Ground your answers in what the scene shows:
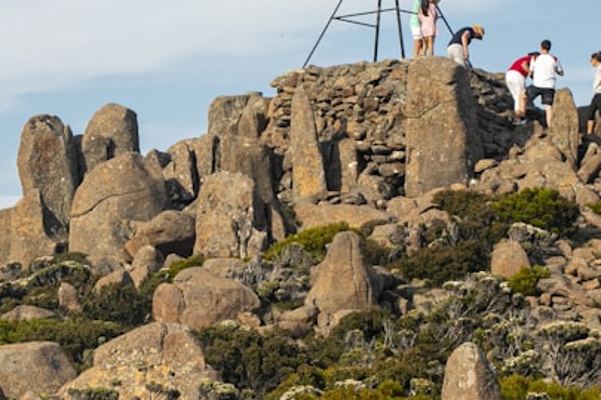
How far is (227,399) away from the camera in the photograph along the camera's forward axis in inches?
1141

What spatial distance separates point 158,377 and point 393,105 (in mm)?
20751

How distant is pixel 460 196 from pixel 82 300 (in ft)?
31.9

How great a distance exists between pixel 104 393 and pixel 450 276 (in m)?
11.6

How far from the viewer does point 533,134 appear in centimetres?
4950

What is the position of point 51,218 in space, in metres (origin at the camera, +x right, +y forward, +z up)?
(-6.51, 48.05, -0.48)

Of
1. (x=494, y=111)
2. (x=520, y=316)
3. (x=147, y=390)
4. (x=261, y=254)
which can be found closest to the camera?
(x=147, y=390)

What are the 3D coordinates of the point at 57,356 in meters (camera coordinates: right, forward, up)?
(-4.14, 31.39, -2.66)

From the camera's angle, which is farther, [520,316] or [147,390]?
[520,316]

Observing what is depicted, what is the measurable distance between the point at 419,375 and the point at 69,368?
596cm

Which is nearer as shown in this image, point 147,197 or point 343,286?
point 343,286

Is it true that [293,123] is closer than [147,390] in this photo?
No

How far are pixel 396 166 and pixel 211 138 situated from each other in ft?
17.5

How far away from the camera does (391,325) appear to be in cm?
3460

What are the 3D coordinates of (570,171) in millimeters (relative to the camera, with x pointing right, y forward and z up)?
(6724, 45881, 722)

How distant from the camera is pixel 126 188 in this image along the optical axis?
46701 mm

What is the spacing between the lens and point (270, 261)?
134 ft

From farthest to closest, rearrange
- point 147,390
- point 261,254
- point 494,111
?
point 494,111, point 261,254, point 147,390

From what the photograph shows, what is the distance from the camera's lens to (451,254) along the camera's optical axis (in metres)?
39.2

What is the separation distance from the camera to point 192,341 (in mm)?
30325

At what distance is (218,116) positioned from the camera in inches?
2044

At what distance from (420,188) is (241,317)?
480 inches

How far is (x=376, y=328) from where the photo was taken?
34877mm
